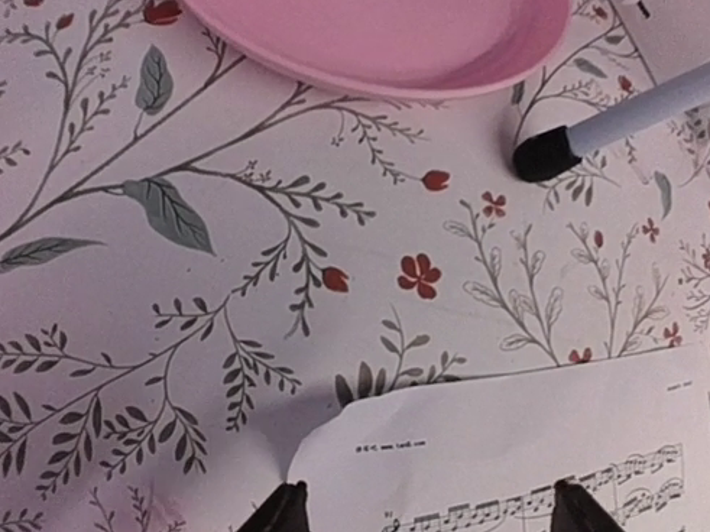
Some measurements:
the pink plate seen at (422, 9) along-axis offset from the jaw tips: 17 centimetres
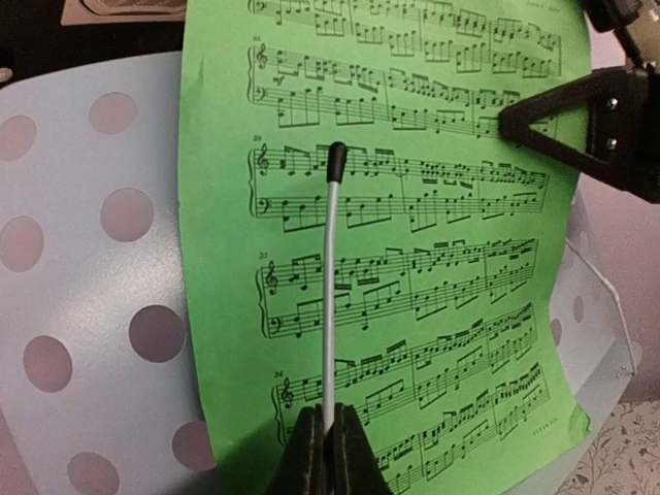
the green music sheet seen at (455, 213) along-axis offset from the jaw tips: 9 centimetres
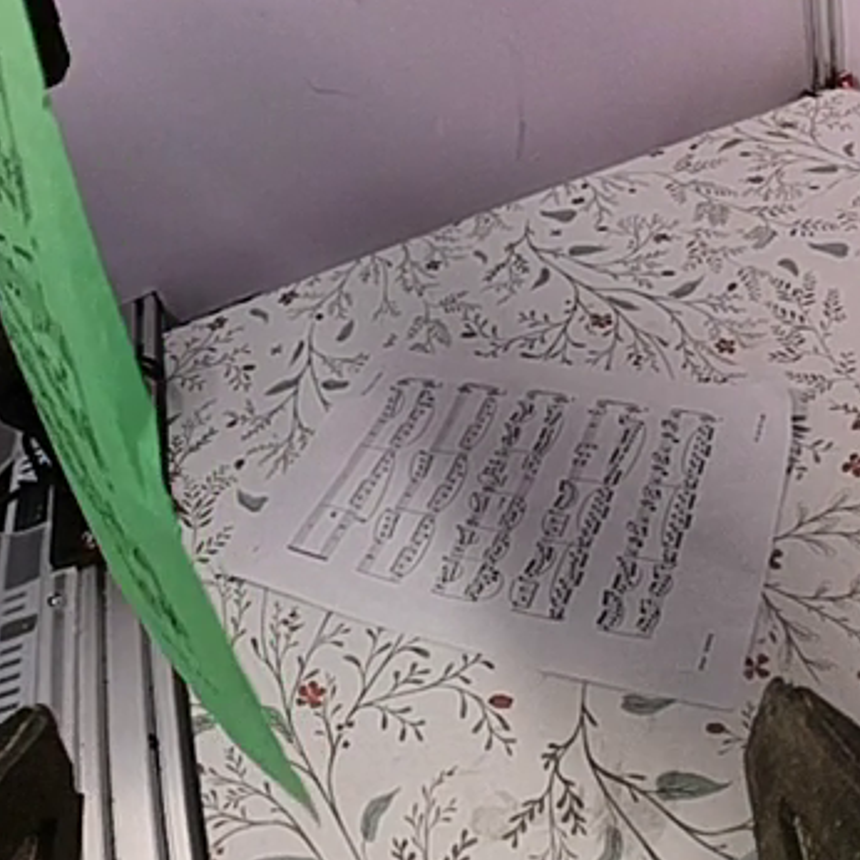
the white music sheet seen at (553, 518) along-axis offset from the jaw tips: 30 centimetres
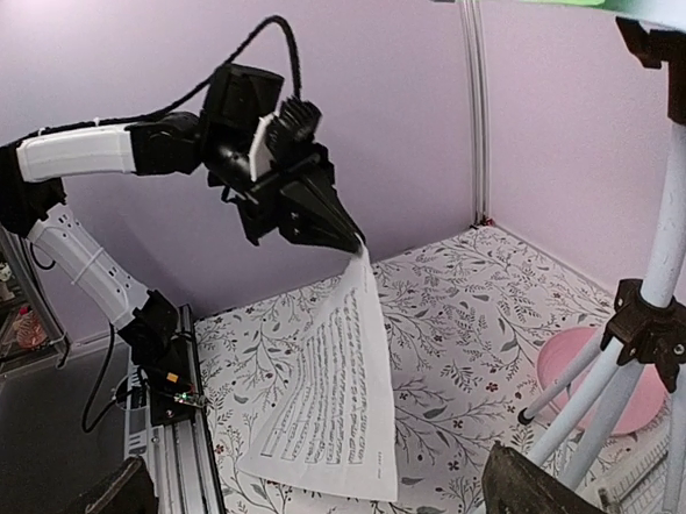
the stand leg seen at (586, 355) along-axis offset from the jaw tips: 14 centimetres
